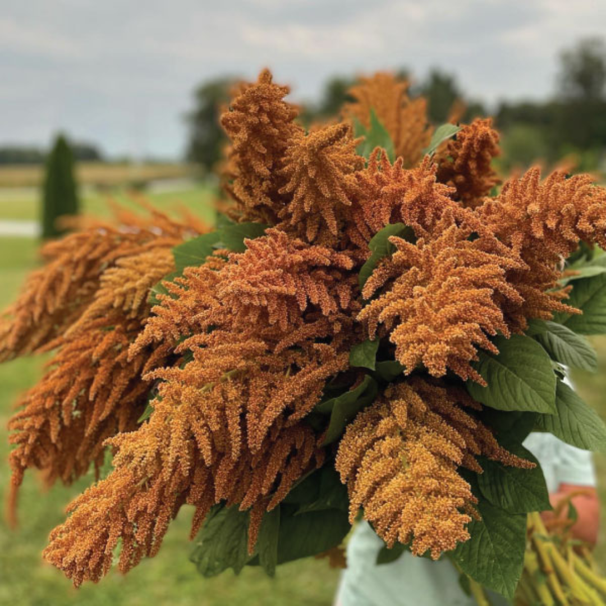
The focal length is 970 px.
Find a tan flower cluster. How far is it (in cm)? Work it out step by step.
Location: (86, 343)
Endpoints: (12, 513), (128, 215)
Span in the image = √((128 - 12)² + (513 - 215)²) = 320 px
Actual span ≈ 36.3 cm
Distance = focal length × actual span / span in the image = 970 × 36.3 / 320 = 110.0 cm
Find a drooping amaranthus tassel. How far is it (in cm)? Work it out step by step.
Location: (416, 465)
Endpoints: (414, 552), (419, 380)
Span in the image = √((419 - 414)² + (552 - 380)²) = 172 px
Actual span ≈ 16.3 cm
Distance = focal length × actual span / span in the image = 970 × 16.3 / 172 = 91.9 cm
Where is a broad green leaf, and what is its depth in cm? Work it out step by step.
Location: (494, 549)
Endpoints: (494, 590), (495, 506)
Span in the image = √((495 - 494)² + (590 - 506)²) = 84 px
Actual span ≈ 8.8 cm
Distance = focal length × actual span / span in the image = 970 × 8.8 / 84 = 101.6 cm
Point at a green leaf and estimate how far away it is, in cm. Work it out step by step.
Location: (206, 249)
Endpoints: (150, 292), (261, 224)
Span in the image = √((261 - 150)² + (292 - 224)²) = 130 px
Actual span ≈ 14.9 cm
Distance = focal length × actual span / span in the image = 970 × 14.9 / 130 = 111.2 cm
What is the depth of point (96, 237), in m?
1.21
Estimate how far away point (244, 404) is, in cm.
94.9
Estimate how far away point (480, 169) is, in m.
1.07
